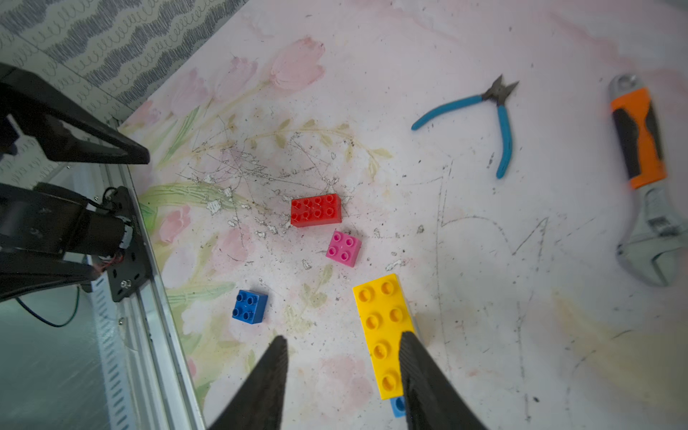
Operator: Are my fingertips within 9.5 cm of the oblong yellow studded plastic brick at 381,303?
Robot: Yes
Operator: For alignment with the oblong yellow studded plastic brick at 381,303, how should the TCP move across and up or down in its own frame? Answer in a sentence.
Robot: Move 2.6 cm to the right and 3.6 cm down.
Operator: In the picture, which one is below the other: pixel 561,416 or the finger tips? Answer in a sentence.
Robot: Pixel 561,416 appears below the finger tips in the picture.
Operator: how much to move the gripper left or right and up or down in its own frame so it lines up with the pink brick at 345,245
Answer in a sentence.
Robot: To line the gripper up with the pink brick at 345,245 in its own frame, it should move 0.3 cm to the right and 7.1 cm down.
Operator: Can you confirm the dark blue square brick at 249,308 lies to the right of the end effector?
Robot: No
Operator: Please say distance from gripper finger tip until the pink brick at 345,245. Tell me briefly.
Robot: Looks like 18.5 cm.
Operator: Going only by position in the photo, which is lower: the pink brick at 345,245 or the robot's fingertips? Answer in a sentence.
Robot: The robot's fingertips are lower in the photo.
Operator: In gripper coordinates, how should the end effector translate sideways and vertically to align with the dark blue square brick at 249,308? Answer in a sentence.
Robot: Aligning the claw with the dark blue square brick at 249,308 in gripper coordinates takes 11.3 cm to the left and 14.3 cm down.
